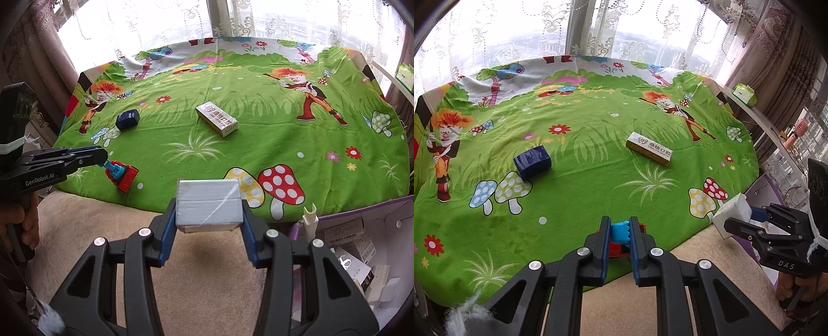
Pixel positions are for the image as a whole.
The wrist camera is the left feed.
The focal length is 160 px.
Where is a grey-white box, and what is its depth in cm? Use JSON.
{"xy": [208, 204], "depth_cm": 10.2}
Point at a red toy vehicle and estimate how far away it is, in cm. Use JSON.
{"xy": [121, 175], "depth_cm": 18.3}
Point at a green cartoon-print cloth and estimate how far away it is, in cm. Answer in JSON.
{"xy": [259, 144], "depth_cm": 21.7}
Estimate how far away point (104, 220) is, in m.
0.141
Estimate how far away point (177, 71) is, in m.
0.458
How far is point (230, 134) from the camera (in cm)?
23.8
